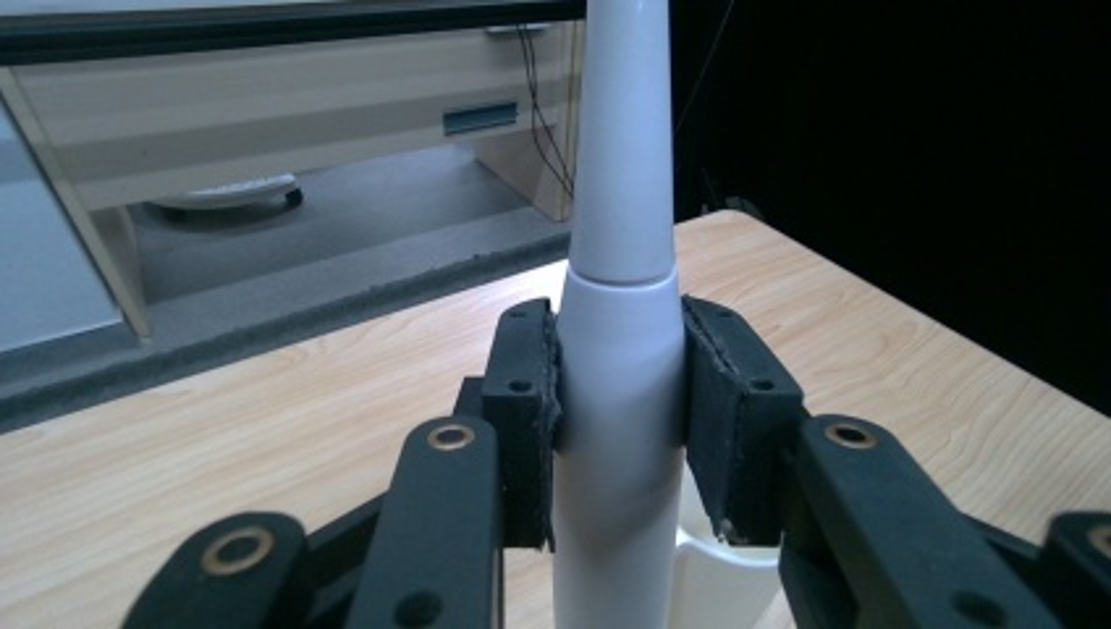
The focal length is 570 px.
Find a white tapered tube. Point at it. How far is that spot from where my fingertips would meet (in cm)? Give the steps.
Where the fingertips would meet: pixel (607, 347), depth ≈ 11.2 cm
White tapered tube: pixel (619, 328), depth ≈ 8.8 cm
Forward = object depth − fingertip depth = 8.8 − 11.2 = -2.4 cm
Right of the fingertips ≈ 0.0 cm
Down from the fingertips ≈ -0.4 cm
Straight-line distance = √(forward² + right² + down²) = √((-2.4)² + 0.0² + (-0.4)²) = 2.4 cm
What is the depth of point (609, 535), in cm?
10.0
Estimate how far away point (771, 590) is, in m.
0.249
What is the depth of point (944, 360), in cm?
48.4
